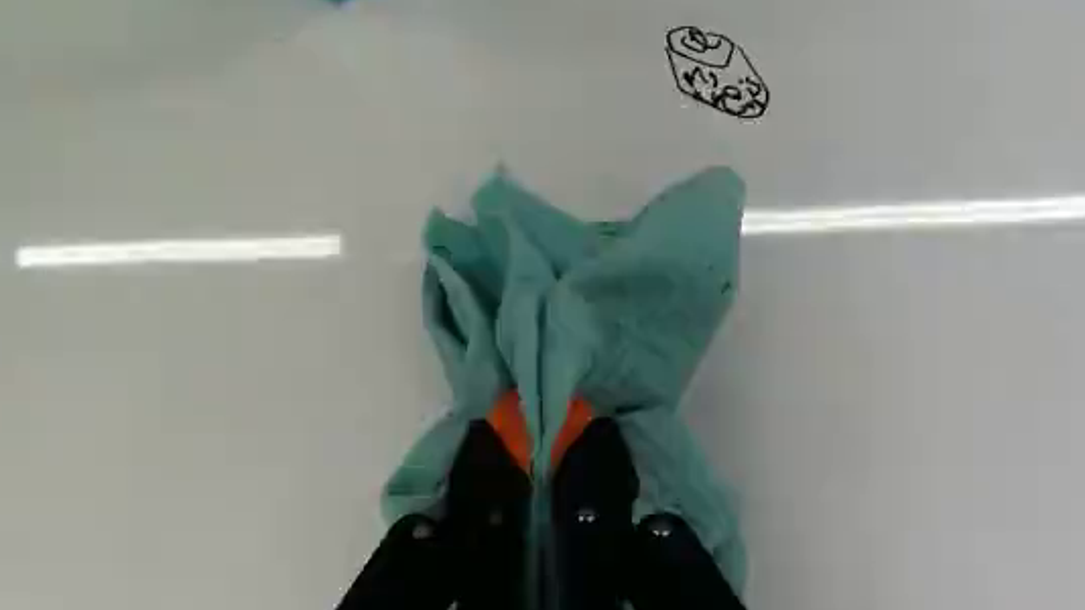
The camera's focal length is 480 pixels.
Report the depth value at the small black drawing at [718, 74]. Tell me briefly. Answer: The range from the camera to the small black drawing at [718, 74] is 11.5 in.
